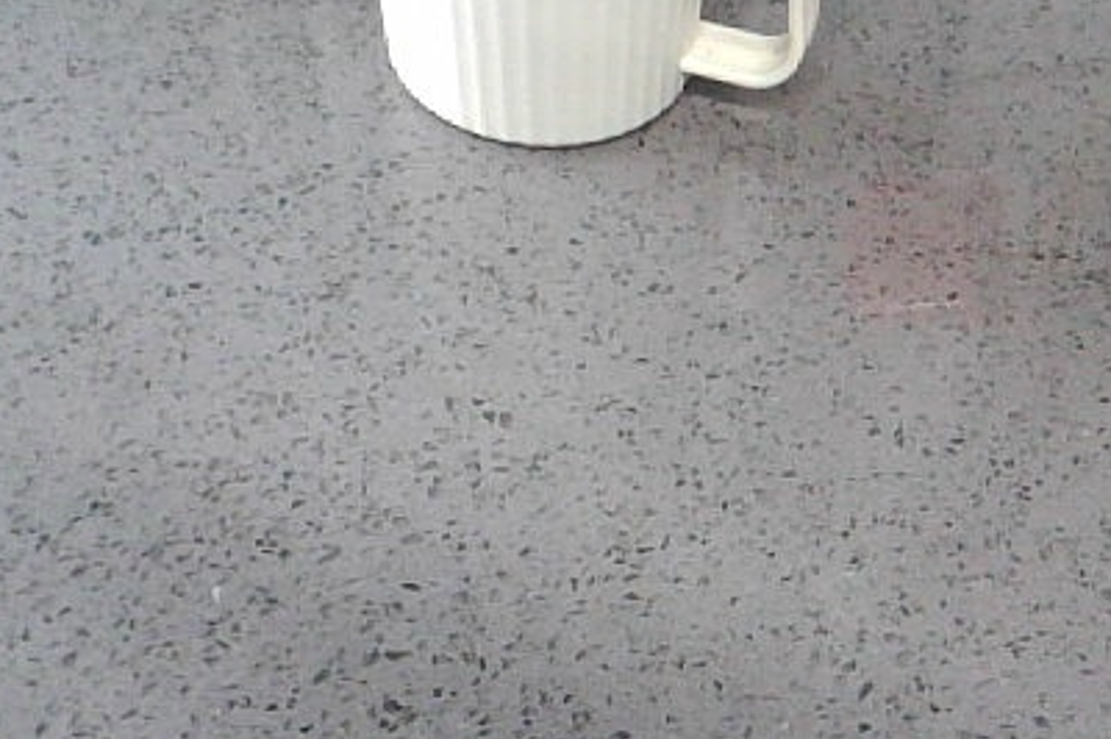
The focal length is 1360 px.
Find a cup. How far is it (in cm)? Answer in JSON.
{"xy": [551, 40], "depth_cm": 30.0}
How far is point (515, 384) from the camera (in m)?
0.284
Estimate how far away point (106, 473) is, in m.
0.262
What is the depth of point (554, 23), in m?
0.297
